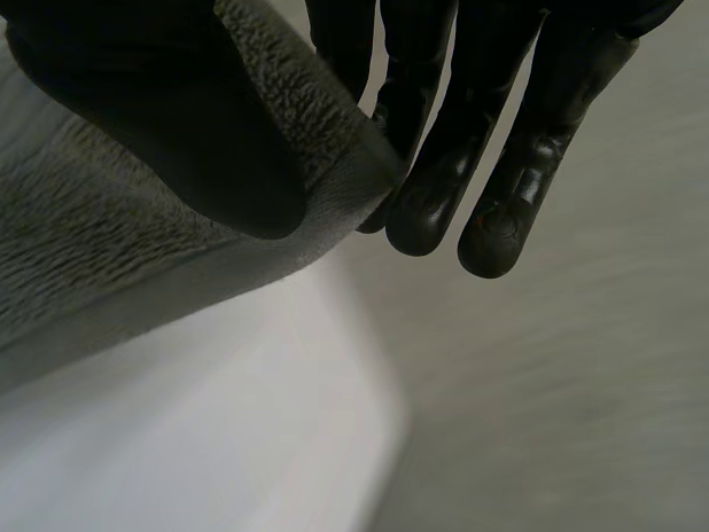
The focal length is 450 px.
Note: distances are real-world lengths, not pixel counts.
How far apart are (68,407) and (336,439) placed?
23.6 cm

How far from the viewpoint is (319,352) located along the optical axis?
422 mm

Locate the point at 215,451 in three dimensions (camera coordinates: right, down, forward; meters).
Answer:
(-0.095, 0.126, 0.306)

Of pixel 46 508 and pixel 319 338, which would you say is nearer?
pixel 46 508

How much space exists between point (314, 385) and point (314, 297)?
0.080m

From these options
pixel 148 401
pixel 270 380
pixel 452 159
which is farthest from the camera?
pixel 270 380

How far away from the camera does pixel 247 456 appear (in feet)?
1.068

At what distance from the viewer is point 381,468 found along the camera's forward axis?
461mm

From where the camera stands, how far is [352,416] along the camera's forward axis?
0.440 metres

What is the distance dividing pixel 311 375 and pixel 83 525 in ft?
0.677

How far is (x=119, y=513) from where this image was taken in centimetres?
24.6

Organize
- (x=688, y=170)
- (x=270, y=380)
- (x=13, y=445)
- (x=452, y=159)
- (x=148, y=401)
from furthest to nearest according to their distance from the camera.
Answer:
(x=688, y=170), (x=270, y=380), (x=148, y=401), (x=13, y=445), (x=452, y=159)

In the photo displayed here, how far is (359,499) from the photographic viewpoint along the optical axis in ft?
1.377

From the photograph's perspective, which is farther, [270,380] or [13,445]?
[270,380]

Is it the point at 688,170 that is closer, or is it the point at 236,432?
the point at 236,432

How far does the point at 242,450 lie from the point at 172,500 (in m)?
0.061

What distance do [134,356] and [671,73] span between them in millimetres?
529

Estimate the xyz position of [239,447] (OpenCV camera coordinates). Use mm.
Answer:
(-83, 131, 322)

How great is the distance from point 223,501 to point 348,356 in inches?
7.58

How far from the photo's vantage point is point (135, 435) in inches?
10.43

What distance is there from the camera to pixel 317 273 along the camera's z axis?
0.430 meters

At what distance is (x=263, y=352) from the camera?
0.365 metres

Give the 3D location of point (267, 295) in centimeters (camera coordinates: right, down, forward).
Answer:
(-7.2, 2.4, 37.7)
